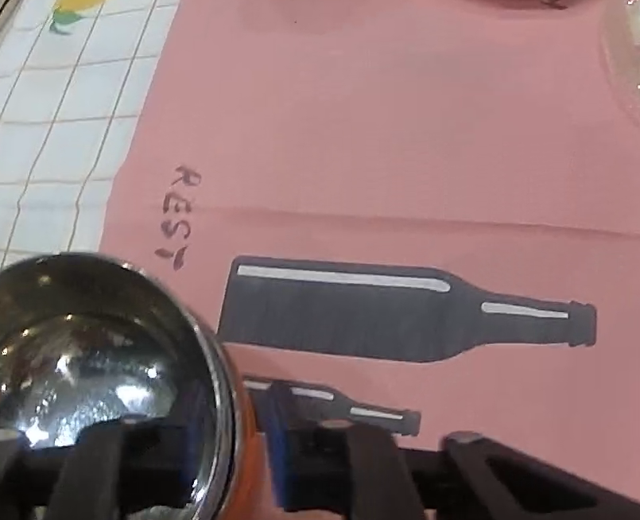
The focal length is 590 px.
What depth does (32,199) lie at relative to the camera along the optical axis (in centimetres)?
33.7

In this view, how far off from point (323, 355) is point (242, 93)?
16.0 cm

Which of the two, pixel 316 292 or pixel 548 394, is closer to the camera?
pixel 548 394

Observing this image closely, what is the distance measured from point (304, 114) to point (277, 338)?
0.404 feet

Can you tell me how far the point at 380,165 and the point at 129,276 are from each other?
0.154 m

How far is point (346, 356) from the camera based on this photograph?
26.2 cm

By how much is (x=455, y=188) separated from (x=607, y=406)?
0.405 ft

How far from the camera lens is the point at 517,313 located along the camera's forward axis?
25.3 cm

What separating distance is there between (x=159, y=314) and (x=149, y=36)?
26.0cm

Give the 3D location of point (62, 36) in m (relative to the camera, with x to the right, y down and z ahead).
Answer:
(-0.188, -0.169, 0.395)

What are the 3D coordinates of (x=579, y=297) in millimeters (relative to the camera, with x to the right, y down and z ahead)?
(116, 17, 249)

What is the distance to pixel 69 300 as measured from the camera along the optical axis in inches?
7.52

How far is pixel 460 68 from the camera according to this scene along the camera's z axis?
307mm

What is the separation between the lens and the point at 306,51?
0.333 metres

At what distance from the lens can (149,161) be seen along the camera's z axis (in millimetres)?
327

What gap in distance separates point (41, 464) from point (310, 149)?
0.811 ft

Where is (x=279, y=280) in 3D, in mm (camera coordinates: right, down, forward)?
(-19, 10, 283)

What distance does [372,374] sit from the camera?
0.842 feet

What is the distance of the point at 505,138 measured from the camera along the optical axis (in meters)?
0.286

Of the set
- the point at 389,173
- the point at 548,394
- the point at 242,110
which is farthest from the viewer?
the point at 242,110

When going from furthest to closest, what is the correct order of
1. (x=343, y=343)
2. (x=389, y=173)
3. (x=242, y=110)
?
1. (x=242, y=110)
2. (x=389, y=173)
3. (x=343, y=343)

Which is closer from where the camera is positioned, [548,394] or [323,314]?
[548,394]

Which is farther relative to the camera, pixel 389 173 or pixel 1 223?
pixel 1 223
